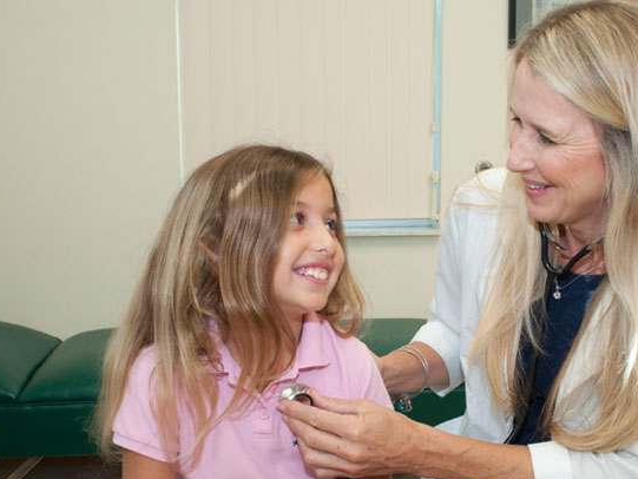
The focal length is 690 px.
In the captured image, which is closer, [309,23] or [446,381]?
[446,381]

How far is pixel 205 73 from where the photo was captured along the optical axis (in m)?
2.82

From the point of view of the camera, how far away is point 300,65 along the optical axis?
282cm

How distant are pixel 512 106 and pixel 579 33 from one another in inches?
5.8

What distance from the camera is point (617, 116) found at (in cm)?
95

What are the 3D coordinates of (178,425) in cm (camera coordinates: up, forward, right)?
(-27, 105, -20)

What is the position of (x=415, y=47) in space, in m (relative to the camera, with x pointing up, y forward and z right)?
(0.79, 2.82, 0.40)

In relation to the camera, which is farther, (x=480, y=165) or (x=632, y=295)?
(x=480, y=165)

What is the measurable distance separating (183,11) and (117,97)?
1.40 ft

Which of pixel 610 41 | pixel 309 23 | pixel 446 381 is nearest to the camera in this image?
pixel 610 41

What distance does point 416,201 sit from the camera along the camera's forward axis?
293 cm

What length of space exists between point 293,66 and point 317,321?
1.87 m

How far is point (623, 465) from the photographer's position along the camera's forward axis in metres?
0.97

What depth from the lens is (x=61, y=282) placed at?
2.93 m

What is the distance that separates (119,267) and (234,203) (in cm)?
200

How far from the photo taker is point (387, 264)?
9.75 ft

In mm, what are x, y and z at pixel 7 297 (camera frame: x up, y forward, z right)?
(-236, 2935, -1241)

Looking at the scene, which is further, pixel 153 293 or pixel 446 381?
pixel 446 381

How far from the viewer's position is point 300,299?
1.06 meters

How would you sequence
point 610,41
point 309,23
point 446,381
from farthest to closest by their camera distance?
point 309,23, point 446,381, point 610,41

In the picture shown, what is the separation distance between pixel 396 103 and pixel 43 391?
1678mm

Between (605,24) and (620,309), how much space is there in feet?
1.40

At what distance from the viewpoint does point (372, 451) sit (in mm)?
908
